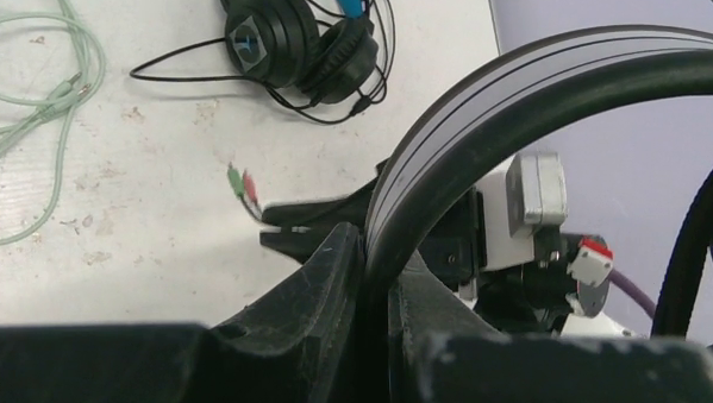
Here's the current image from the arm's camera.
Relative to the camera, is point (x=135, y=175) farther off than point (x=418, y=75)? No.
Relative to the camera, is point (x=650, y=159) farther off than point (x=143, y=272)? Yes.
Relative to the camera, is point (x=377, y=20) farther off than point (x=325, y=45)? Yes.
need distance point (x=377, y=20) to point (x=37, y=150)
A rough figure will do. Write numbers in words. Forty-three centimetres.
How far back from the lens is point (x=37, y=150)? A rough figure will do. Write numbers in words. Forty-five centimetres.
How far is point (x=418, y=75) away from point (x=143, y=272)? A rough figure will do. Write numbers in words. Forty-four centimetres.
